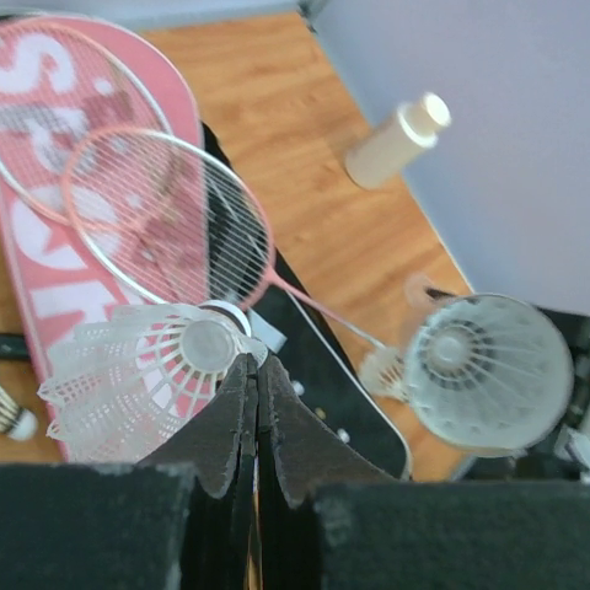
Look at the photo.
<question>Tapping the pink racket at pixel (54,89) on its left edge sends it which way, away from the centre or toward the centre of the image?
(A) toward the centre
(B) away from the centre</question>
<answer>(A) toward the centre</answer>
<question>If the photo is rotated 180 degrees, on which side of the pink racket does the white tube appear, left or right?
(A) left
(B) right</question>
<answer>(A) left</answer>
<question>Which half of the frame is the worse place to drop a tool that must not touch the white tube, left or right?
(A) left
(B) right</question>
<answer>(B) right</answer>
